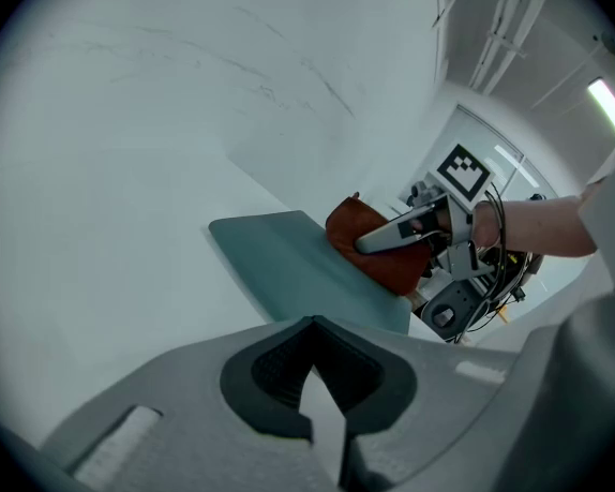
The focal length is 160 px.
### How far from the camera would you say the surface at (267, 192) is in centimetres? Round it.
about 29 cm

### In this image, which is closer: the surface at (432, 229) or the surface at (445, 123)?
the surface at (432, 229)

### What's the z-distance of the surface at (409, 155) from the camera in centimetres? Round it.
about 169 cm

